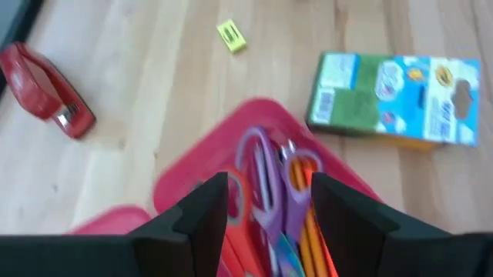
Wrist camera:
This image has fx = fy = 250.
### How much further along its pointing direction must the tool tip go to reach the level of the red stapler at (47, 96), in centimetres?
About 17.6cm, forward only.

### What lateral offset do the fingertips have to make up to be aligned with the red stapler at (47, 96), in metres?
0.233m to the left, approximately.

